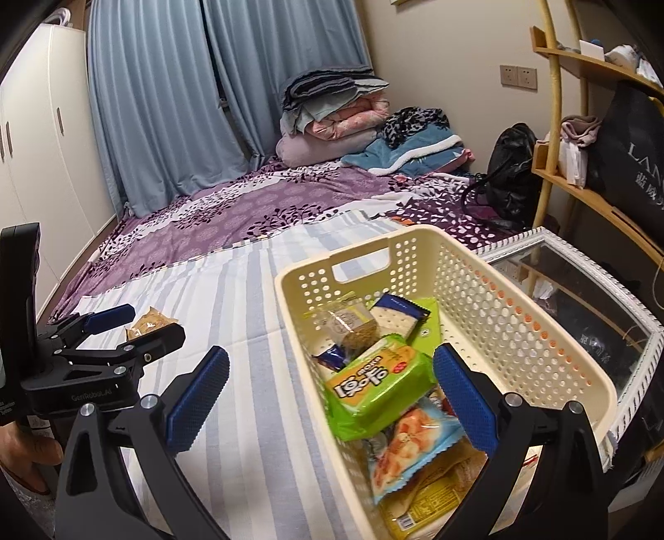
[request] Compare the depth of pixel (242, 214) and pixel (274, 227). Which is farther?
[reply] Pixel (242, 214).
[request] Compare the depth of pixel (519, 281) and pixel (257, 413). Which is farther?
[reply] Pixel (519, 281).
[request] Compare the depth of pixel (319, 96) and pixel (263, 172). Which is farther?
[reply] Pixel (263, 172).
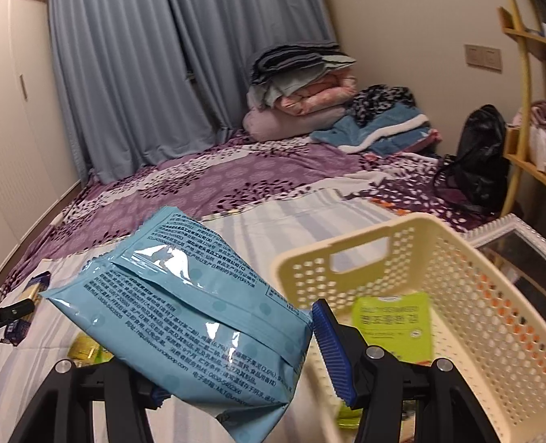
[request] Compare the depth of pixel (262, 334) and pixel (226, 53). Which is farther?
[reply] Pixel (226, 53).
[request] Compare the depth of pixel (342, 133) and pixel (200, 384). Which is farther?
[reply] Pixel (342, 133).
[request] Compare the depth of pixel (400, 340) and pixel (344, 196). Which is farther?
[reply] Pixel (344, 196).
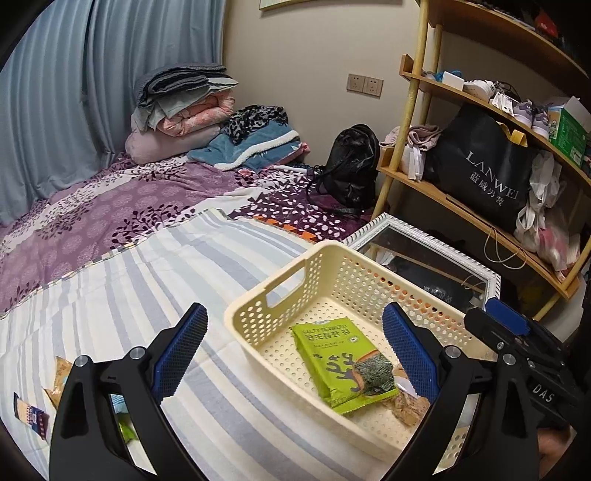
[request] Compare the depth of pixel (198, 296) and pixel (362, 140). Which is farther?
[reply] Pixel (362, 140).
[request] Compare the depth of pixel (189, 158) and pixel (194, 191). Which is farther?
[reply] Pixel (189, 158).
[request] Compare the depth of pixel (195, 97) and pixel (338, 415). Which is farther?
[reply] Pixel (195, 97).
